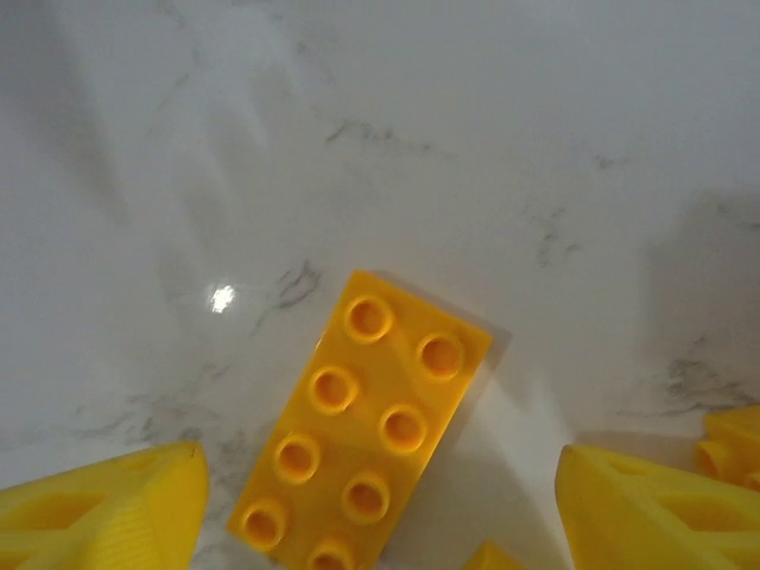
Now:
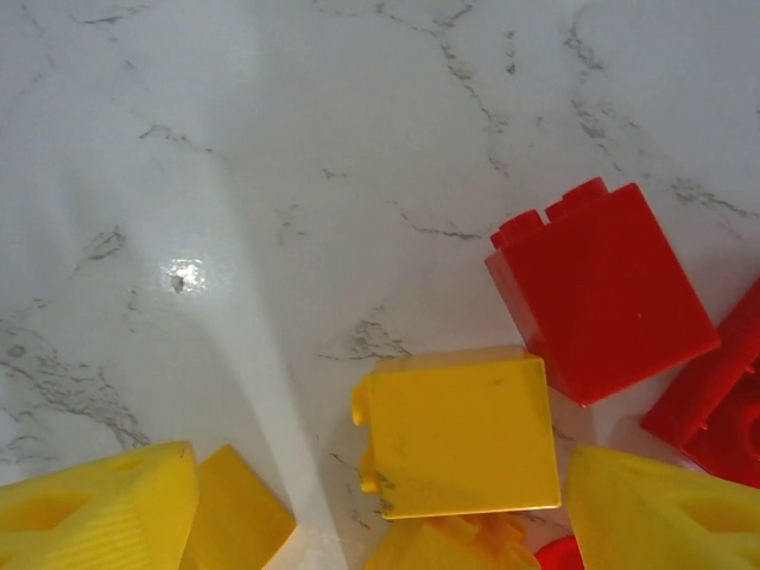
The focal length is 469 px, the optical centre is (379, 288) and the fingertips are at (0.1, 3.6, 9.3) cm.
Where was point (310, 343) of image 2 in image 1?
[600, 398]
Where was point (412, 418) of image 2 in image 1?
out of view
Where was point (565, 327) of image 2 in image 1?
out of view
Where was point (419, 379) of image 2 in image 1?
out of view
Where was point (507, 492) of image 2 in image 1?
out of view
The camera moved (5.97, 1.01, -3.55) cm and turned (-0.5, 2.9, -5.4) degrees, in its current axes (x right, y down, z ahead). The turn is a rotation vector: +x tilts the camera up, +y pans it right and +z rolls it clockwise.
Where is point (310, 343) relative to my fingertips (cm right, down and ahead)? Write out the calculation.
In image 1: (600, 398)
Lens distortion: small
Without the rotation = (600, 398) rotated by (0.5, -2.9, 5.4) degrees = (560, 410)
Disparity in x = 560 - 310 = 250 px
Pixels from centre = 560 - 379 = 181 px
Depth = (focal length * move right - pixels from centre * move ahead) / disparity = (469 * 5.97 - 181 * (-3.55)) / 250 = (2799.93 - (-642.55)) / 250 = 3442.48 / 250 = 13.8 cm
Right of the camera = (x - centre x) * depth / focal length = (310 - 379) * 13.8 / 469 = -2.0 cm
Down from the camera = (y - centre y) * depth / focal length = (343 - 288) * 13.8 / 469 = 1.6 cm
From the fingertips = (right, down, depth) - fingertips = (-2.0, 1.6, 13.8) - (0.1, 3.6, 9.3) = (-2.1, -2.0, 4.5) cm
If I closed now, would that point be between the fingertips? no
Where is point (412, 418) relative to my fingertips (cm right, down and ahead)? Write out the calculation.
In image 1: out of view, so can't triangulate
Depth by eye: about 10.1 cm
Right of the camera = (x - centre x) * depth / focal length = (412 - 379) * 10.1 / 469 = 0.7 cm
Down from the camera = (y - centre y) * depth / focal length = (418 - 288) * 10.1 / 469 = 2.8 cm
From the fingertips = (right, down, depth) - fingertips = (0.7, 2.8, 10.1) - (0.1, 3.6, 9.3) = (0.6, -0.8, 0.8) cm
If I closed now, would that point be between the fingertips? maybe
